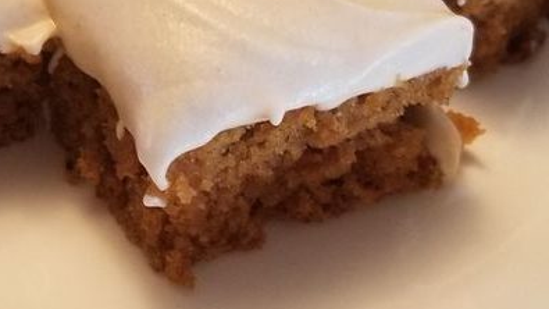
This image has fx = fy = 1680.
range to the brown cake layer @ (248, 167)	24 cm
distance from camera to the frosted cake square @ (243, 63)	23 cm
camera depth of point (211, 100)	23 cm
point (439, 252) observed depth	26 cm
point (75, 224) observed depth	26 cm
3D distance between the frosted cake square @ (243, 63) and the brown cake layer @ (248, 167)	2 cm
